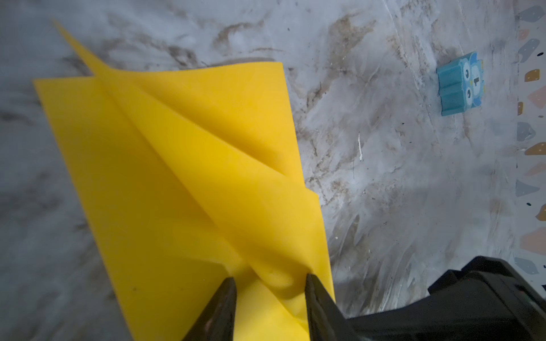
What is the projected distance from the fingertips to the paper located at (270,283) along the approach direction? That'd be 0.8 cm.
